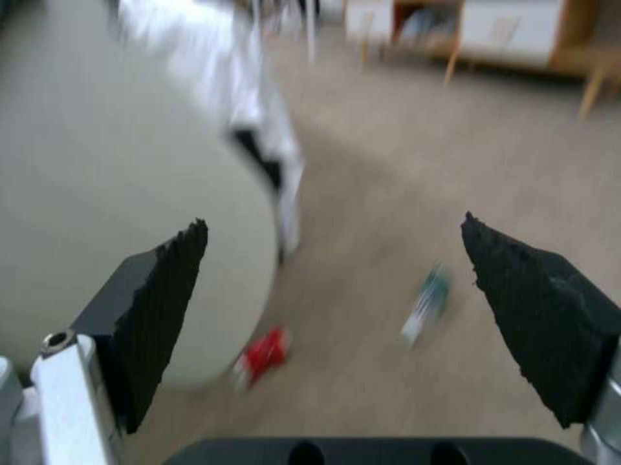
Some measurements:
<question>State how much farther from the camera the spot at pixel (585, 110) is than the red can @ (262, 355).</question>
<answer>approx. 455 mm</answer>
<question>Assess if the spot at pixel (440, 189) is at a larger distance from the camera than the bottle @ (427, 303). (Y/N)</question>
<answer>Y</answer>
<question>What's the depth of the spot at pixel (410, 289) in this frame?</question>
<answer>approx. 748 mm</answer>
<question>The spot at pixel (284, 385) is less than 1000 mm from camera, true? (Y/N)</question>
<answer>Y</answer>
